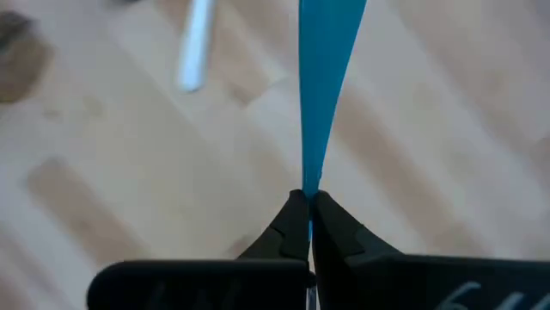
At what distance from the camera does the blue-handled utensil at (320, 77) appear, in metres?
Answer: 0.082 metres
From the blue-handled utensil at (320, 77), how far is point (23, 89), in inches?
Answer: 10.3 inches
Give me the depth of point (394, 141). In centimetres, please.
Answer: 23.7 centimetres
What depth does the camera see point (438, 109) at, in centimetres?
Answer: 23.9 centimetres
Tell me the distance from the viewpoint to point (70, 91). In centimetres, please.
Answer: 22.4 centimetres
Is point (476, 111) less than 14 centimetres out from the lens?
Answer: no
